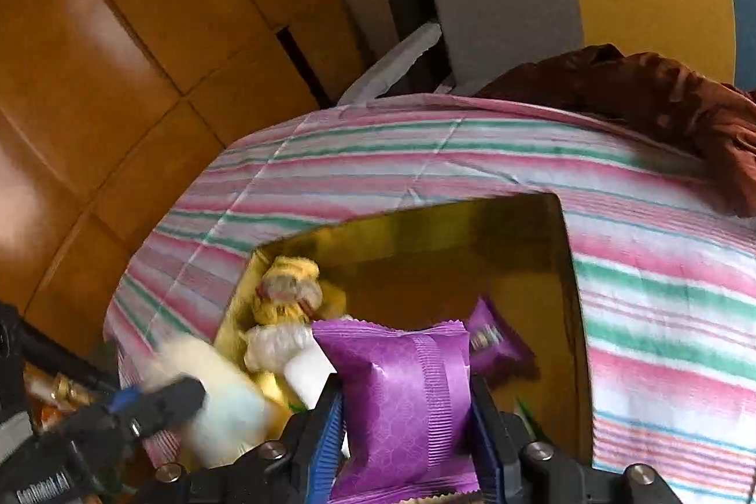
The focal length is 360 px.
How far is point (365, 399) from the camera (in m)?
0.100
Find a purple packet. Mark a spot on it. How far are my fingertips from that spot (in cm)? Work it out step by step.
Where the fingertips would meet: at (407, 386), depth ≈ 12.9 cm
Purple packet: at (404, 381), depth ≈ 10.2 cm
Ahead = object depth − fingertip depth = 10.2 − 12.9 = -2.7 cm
Right of the fingertips ≈ -0.1 cm
Down from the fingertips ≈ -0.9 cm
Total distance = √(ahead² + right² + down²) = √((-2.7)² + (-0.1)² + (-0.9)²) = 2.8 cm
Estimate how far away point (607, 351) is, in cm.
20.1
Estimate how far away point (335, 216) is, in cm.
38.8
